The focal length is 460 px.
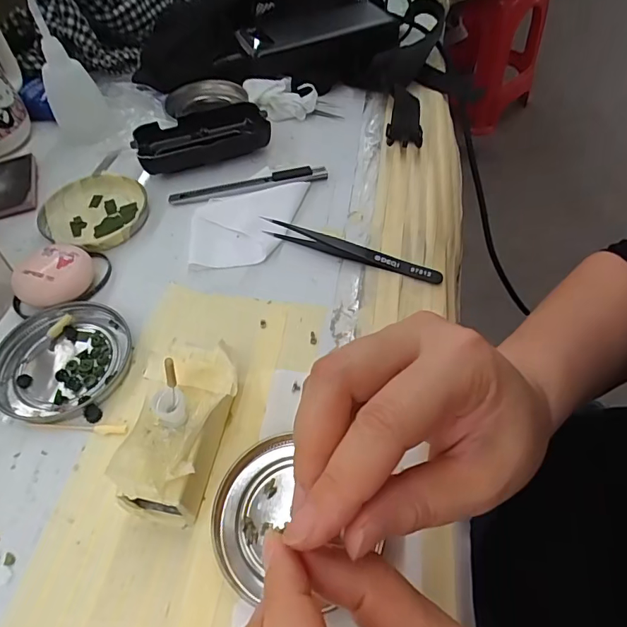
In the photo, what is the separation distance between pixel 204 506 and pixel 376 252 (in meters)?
0.190

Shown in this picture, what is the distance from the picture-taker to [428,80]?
462 mm

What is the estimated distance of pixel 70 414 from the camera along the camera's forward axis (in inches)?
10.06

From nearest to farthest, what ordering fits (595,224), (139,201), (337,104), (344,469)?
(344,469) < (139,201) < (337,104) < (595,224)

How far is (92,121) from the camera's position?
40.3 cm

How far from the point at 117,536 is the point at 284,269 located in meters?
0.186

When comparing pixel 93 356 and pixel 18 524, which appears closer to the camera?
pixel 18 524

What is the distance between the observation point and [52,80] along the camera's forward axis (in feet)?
1.235

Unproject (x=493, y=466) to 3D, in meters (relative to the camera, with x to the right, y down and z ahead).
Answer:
(0.064, 0.054, 0.162)

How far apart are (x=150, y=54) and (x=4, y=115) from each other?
159 mm

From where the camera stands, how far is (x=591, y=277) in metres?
0.322

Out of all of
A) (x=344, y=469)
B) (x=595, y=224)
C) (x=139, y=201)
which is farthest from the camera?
(x=595, y=224)

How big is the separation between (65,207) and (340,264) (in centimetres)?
22.2

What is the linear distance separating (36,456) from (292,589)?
184 millimetres

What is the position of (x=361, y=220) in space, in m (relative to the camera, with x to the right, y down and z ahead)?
(0.036, -0.070, 0.346)

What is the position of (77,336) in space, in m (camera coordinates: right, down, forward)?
(-0.149, 0.015, 0.290)

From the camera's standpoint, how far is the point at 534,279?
1660 millimetres

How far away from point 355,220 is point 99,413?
216 millimetres

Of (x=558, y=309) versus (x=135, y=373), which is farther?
(x=558, y=309)

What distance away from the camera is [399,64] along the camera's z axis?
43.4 cm

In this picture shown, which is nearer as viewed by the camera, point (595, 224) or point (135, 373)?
point (135, 373)

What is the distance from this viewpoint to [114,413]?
0.258m

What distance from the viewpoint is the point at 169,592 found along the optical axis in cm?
20.6
